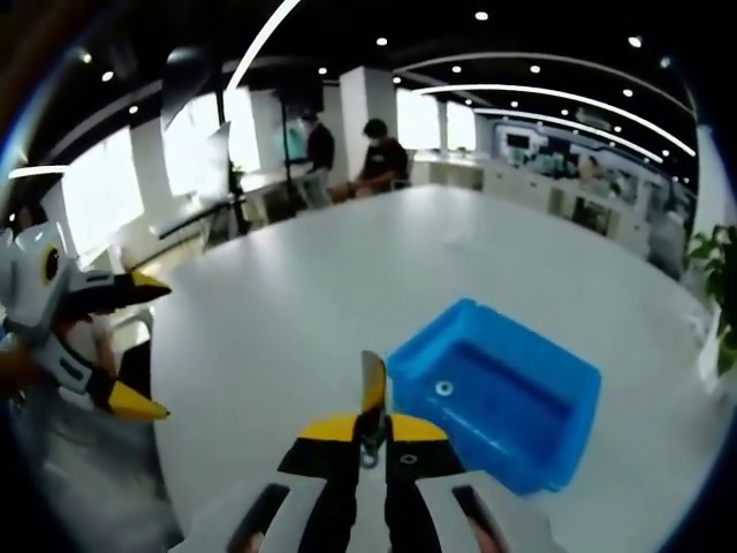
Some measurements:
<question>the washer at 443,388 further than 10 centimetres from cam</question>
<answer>yes</answer>
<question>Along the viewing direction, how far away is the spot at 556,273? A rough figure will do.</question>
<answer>37 centimetres</answer>
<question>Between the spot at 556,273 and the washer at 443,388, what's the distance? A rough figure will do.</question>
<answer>35 centimetres</answer>
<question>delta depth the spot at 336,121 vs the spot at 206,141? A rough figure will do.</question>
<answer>289 centimetres</answer>
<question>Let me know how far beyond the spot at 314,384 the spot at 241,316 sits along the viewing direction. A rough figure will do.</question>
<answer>9 centimetres</answer>
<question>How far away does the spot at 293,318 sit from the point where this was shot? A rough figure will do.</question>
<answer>31 centimetres</answer>
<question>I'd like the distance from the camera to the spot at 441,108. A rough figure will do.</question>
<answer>403 centimetres</answer>
